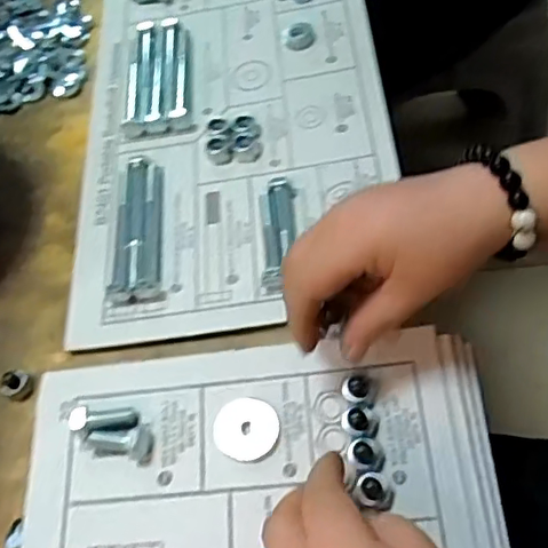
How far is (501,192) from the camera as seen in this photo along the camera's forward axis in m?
0.303

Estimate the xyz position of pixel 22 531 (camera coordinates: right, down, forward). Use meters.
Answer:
(-0.133, 0.135, 0.357)

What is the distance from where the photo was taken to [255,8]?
562 mm

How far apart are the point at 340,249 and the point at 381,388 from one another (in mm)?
91

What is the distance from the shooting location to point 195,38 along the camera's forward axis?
55.3 cm

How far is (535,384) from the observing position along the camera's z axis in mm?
548

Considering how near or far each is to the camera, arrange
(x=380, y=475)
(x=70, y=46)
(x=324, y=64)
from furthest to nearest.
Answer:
1. (x=70, y=46)
2. (x=324, y=64)
3. (x=380, y=475)

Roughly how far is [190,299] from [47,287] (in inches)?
4.01

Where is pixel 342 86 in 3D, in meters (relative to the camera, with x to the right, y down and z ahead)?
(0.051, -0.142, 0.499)

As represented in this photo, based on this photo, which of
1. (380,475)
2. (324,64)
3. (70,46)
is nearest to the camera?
(380,475)

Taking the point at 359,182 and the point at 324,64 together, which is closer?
the point at 359,182

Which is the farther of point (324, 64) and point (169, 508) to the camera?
point (324, 64)

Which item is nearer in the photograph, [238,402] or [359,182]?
[238,402]

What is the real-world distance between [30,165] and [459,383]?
1.162ft

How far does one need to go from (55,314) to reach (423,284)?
0.819 ft

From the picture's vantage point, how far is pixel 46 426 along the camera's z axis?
376mm

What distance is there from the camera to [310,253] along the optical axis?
30.5 cm

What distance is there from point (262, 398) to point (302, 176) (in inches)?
6.56

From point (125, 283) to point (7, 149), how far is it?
18.2 cm

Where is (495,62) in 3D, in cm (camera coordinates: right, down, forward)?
(29.4, -28.2, 88.3)

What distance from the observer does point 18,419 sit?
1.338 feet

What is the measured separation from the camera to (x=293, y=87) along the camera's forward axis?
1.654 feet

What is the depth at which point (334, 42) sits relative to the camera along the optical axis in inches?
20.51
